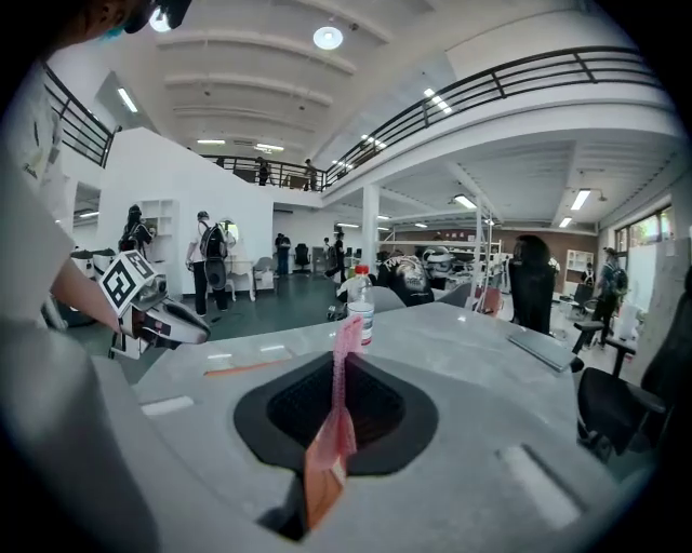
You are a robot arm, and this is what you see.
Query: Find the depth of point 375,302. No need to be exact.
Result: 82 cm
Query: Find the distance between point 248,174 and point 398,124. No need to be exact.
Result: 394 cm
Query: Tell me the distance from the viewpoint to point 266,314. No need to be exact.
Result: 224 cm
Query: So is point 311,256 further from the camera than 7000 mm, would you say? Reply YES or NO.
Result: NO
